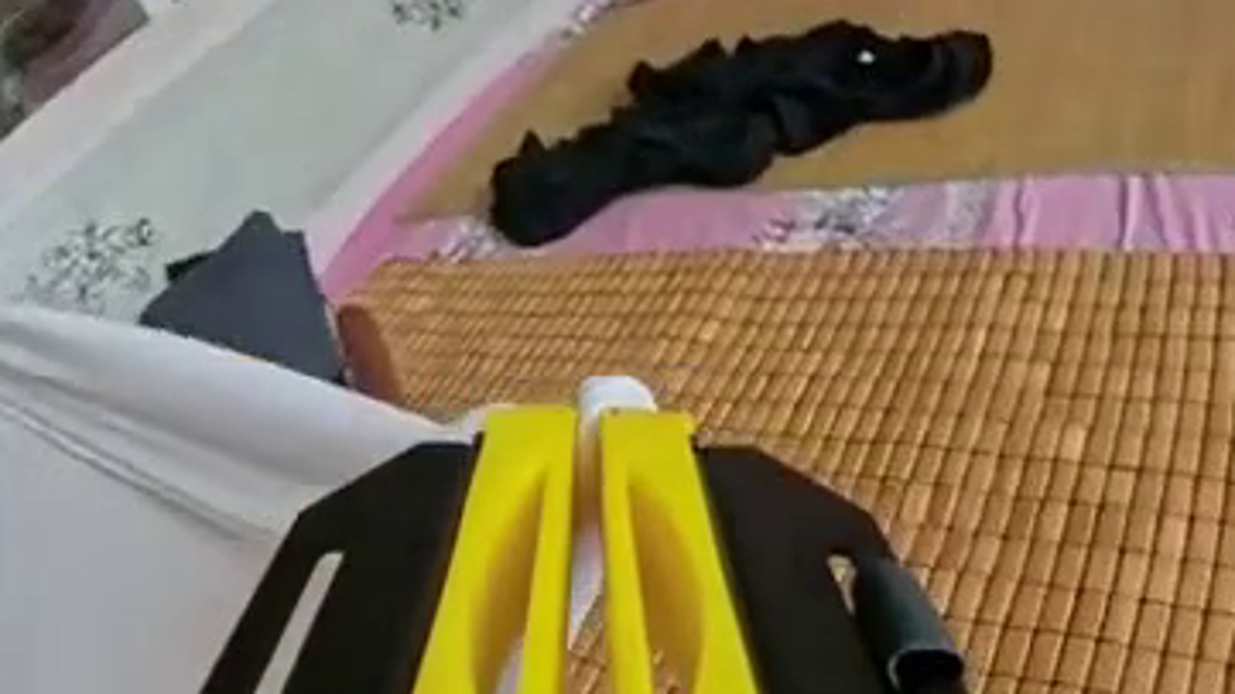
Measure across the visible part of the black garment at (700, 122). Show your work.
Physical size ≈ 67.9 cm
Edges: (490, 196), (962, 31)
Size in the image = √((962 − 490)² + (196 − 31)²) = 500 px
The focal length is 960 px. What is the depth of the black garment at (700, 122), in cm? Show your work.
Distance = focal length × physical size / size in the image = 960 × 67.9 / 500 = 130.4 cm
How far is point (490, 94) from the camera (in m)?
1.73
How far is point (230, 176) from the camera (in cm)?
138.9
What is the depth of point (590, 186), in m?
1.26
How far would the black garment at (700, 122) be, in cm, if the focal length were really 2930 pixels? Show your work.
Distance = focal length × physical size / size in the image = 2930 × 67.9 / 500 = 397.9 cm
